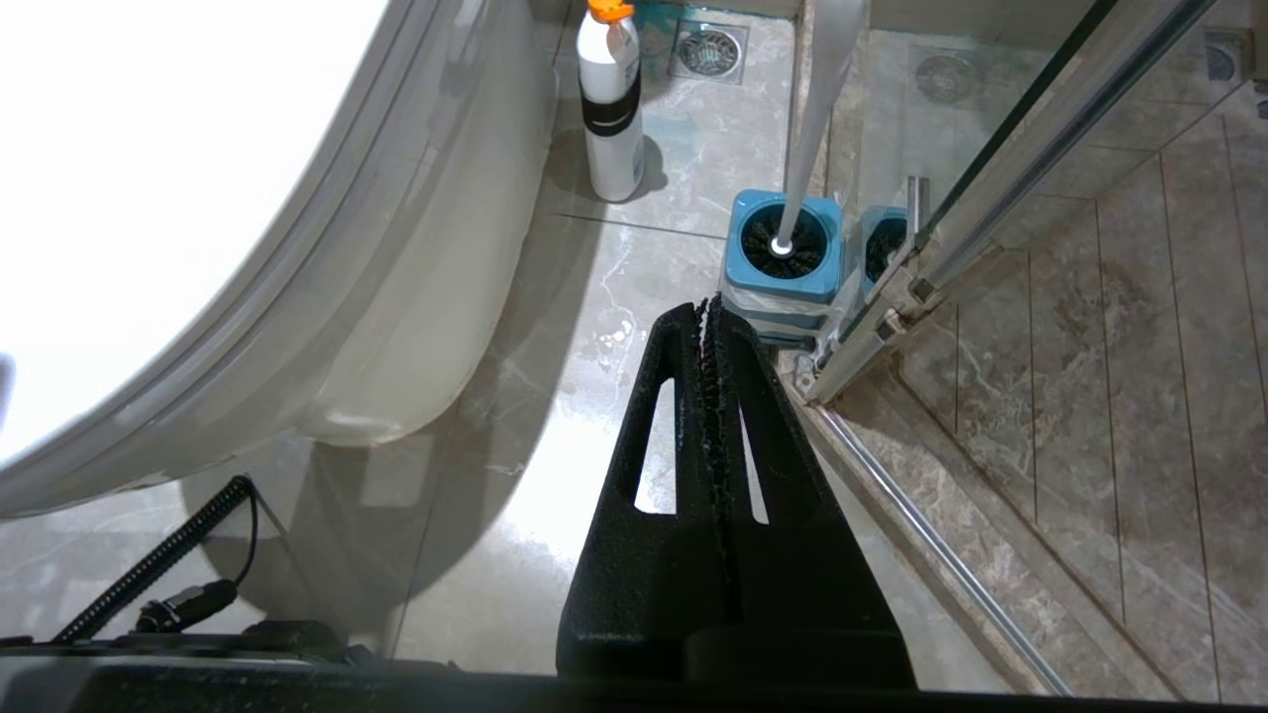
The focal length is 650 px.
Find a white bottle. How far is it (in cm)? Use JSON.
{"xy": [609, 36], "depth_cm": 56.7}
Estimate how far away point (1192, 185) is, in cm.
76.1
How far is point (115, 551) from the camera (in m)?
0.67
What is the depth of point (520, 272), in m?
0.75
